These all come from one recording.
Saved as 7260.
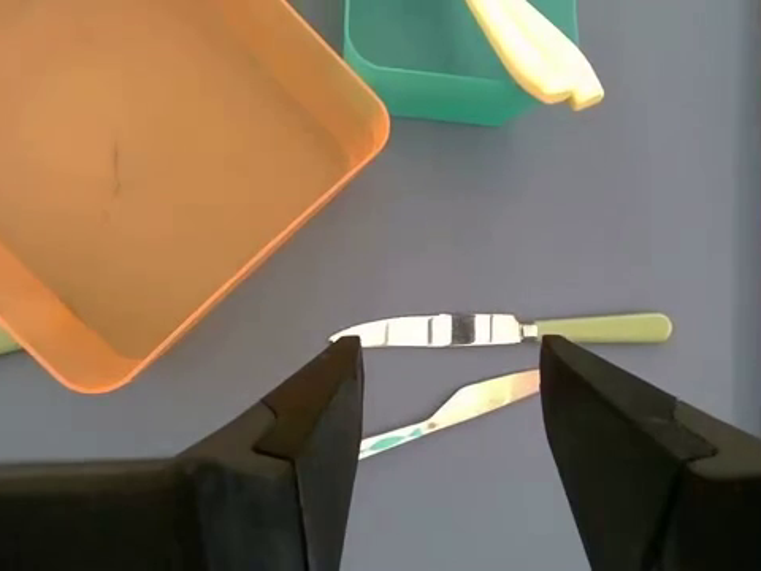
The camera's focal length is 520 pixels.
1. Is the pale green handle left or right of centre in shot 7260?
Right.
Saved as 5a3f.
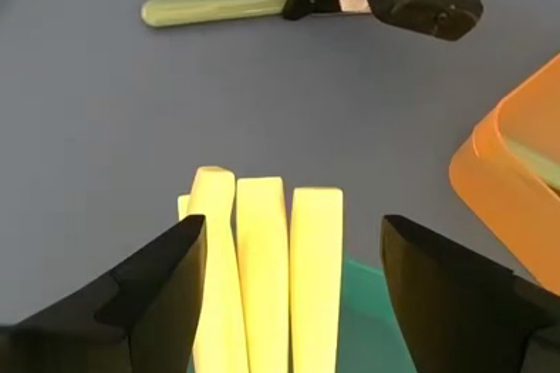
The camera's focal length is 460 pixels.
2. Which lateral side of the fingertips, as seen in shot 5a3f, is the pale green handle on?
Left.
